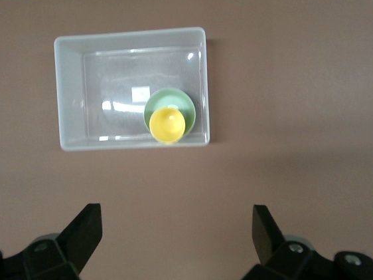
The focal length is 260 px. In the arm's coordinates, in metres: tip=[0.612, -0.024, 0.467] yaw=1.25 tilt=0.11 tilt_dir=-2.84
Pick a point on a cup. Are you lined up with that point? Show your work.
Cup: at (168, 125)
Going straight down, the gripper lands at: (201, 148)
Offset right in the image ≈ -0.067 m
Offset up in the image ≈ 0.059 m
Image right, in the arm's axes = (cos(yaw), sin(yaw)) = (cos(1.25), sin(1.25)) = (0.315, 0.949)
Image up, in the arm's axes = (-sin(yaw), cos(yaw)) = (-0.949, 0.315)
Move = offset right × image right + offset up × image up = -0.067 × (0.315, 0.949) + 0.059 × (-0.949, 0.315) = (-0.077, -0.045) m
Goal = tip + move = (0.612, -0.024) + (-0.077, -0.045) = (0.535, -0.069) m
Length of the move = √((-0.077)² + (-0.045)²) = 0.089 m
Lined up (within 0.02 m)? 0.089 ≥ 0.02, so no
